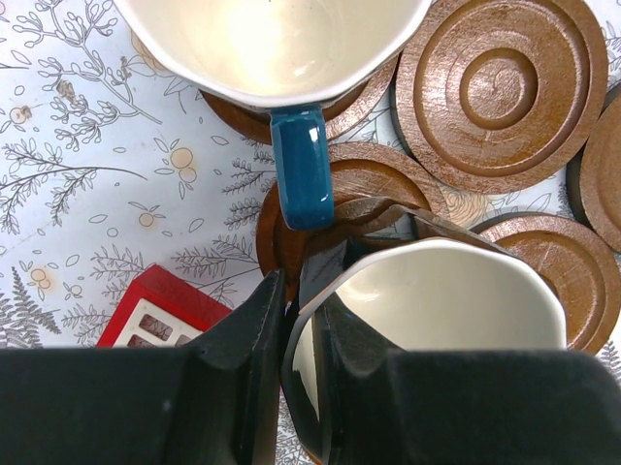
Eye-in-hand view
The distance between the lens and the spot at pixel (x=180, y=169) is 216 mm.
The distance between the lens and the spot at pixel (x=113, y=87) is 207 mm.
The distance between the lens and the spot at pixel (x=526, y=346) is 117 mm.
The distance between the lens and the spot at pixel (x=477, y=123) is 201 mm.
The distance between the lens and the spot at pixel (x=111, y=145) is 213 mm.
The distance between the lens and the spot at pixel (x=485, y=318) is 127 mm.
